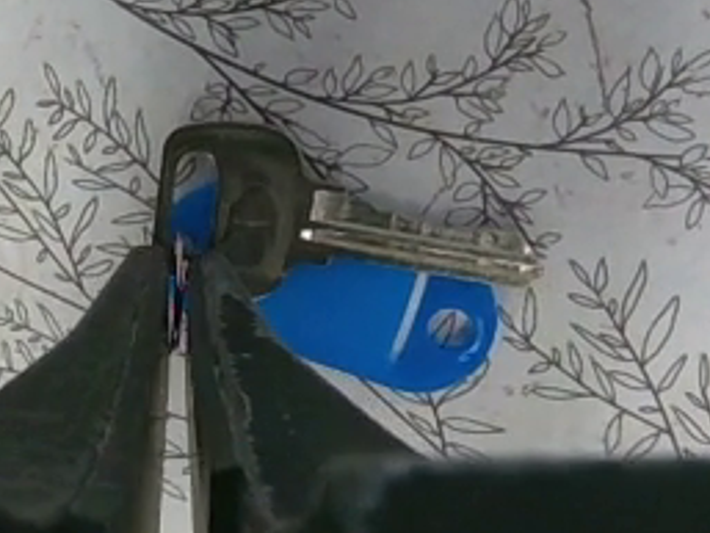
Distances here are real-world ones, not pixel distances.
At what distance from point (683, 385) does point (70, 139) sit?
0.301 ft

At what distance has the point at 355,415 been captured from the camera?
0.09 metres

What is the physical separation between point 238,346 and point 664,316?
2.81 inches

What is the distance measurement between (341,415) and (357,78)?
0.215 ft

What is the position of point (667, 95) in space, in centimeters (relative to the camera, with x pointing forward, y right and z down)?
(14.5, 3.9, -2.2)

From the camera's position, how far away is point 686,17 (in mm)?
141

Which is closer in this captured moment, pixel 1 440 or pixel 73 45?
pixel 1 440

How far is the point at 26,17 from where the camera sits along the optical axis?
5.73 inches

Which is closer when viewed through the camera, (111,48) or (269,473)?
(269,473)

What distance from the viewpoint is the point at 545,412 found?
0.529 ft

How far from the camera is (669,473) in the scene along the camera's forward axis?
37 mm

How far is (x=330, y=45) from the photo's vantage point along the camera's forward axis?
145 millimetres

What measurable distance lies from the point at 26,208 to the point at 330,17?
53 mm

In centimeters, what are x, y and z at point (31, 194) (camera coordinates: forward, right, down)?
(15.5, -4.8, -1.0)

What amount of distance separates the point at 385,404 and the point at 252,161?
0.04 metres

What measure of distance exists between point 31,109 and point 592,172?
78mm

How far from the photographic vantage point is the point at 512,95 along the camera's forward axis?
0.15 metres

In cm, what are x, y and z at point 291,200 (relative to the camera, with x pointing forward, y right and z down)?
(14.7, -0.9, -0.9)

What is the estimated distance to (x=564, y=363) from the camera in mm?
158

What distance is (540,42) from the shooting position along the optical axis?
0.470 ft
